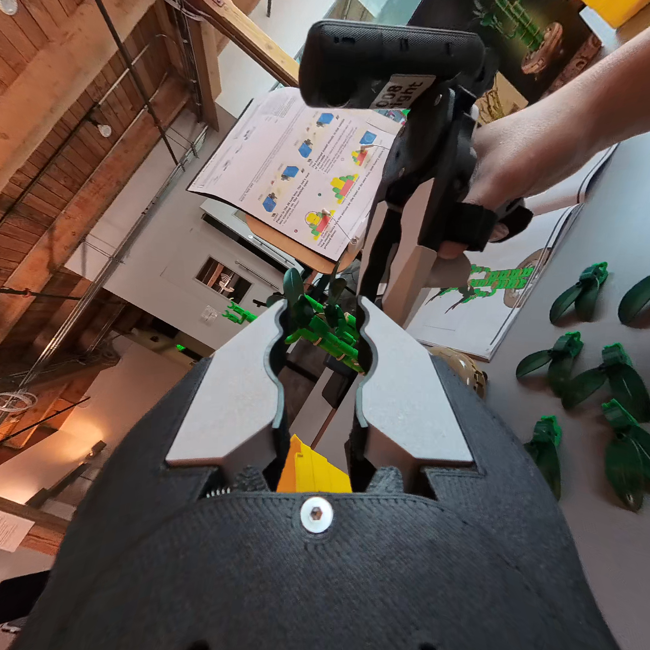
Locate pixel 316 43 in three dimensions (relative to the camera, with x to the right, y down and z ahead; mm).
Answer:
(-4, -150, 146)

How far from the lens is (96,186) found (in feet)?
11.211

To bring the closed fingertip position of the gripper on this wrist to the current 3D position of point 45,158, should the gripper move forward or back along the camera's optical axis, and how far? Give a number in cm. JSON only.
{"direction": "forward", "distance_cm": 260.9}

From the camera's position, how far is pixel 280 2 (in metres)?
3.943

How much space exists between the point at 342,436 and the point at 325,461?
0.356ft

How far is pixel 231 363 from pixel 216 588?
58mm

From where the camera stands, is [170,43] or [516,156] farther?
[170,43]

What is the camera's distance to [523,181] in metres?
0.165

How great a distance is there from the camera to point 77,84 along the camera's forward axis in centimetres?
228.9

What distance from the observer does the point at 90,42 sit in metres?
2.275

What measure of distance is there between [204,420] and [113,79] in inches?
175.89

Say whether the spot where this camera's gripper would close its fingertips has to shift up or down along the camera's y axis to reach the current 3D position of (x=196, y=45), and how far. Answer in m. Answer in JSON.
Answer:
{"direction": "up", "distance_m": 3.046}

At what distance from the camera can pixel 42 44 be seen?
7.207 ft

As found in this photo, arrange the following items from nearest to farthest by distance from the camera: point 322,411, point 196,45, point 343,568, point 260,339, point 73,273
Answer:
1. point 343,568
2. point 260,339
3. point 322,411
4. point 196,45
5. point 73,273

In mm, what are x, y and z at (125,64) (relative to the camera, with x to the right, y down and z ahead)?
(-2169, -2831, 2959)

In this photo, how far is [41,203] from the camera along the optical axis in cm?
301.2

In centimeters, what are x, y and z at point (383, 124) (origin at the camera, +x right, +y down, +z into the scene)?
(11.6, -40.0, 54.3)

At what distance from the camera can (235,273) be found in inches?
177.30

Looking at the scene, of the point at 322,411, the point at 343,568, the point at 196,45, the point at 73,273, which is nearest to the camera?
the point at 343,568

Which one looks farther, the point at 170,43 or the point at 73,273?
the point at 73,273

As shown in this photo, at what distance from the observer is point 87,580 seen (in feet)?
0.150

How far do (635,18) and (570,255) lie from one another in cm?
43.7

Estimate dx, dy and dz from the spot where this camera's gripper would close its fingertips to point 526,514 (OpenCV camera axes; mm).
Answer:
(40, 51, -99)

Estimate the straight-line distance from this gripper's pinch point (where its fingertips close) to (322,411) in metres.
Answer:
0.449

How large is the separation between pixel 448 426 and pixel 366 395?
2.2cm

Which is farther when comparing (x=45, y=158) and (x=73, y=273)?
(x=73, y=273)

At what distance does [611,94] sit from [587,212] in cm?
16.7
